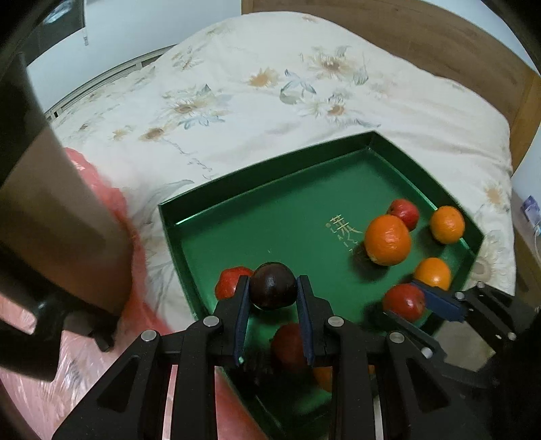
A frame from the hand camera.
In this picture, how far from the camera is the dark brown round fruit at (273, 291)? In this image, the depth of the dark brown round fruit at (273, 291) is roughly 106mm.
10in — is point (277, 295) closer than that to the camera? Yes.
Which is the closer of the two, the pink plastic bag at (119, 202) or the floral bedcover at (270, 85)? Between the pink plastic bag at (119, 202) and the floral bedcover at (270, 85), the one that comes first in depth is the pink plastic bag.
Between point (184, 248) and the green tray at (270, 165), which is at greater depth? Of the pair point (184, 248) and the green tray at (270, 165), the one farther out is the green tray at (270, 165).
